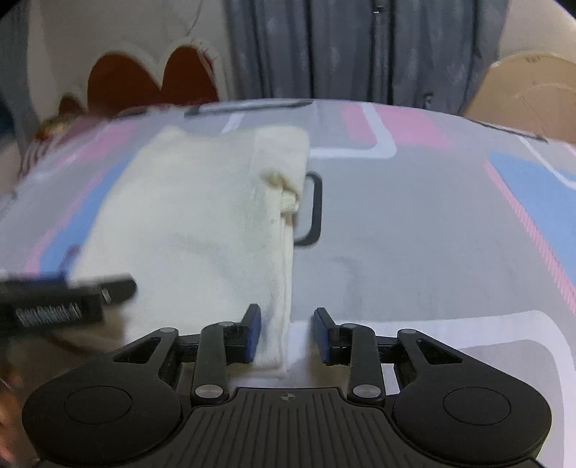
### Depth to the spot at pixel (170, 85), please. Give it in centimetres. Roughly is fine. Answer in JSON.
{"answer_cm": 115}

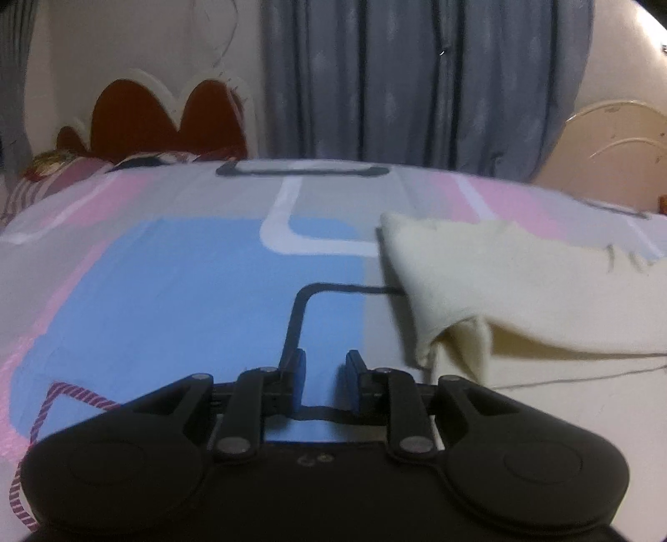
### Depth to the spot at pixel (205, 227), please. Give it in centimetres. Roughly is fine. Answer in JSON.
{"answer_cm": 30}

